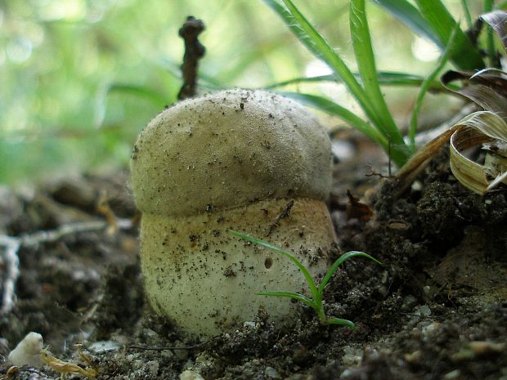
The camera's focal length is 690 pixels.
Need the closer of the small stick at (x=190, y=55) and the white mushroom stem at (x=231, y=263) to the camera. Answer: white mushroom stem
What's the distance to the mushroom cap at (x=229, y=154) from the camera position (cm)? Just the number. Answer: 17.2
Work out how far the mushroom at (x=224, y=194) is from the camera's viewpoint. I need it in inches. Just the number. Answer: 6.8
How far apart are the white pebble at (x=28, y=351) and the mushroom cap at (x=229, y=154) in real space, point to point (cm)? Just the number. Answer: 7.4
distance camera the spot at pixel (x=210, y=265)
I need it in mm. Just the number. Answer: 174
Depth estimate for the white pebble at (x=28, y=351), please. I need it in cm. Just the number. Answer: 18.0
